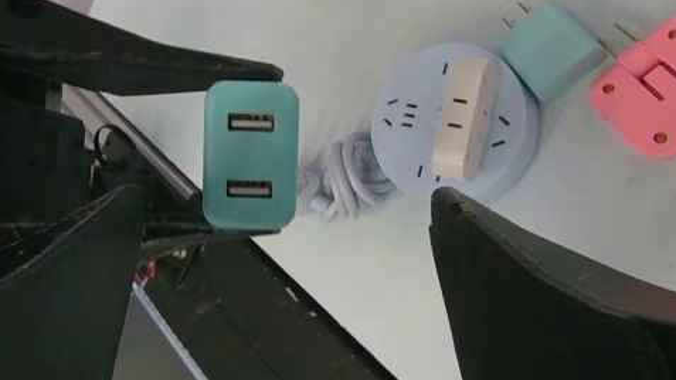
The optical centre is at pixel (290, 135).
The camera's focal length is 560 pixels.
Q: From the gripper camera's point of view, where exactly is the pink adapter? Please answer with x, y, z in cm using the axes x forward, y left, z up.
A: (27.6, -18.9, 2.0)
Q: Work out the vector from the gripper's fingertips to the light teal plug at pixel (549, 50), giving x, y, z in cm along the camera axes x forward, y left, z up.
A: (15.7, -14.5, 6.4)
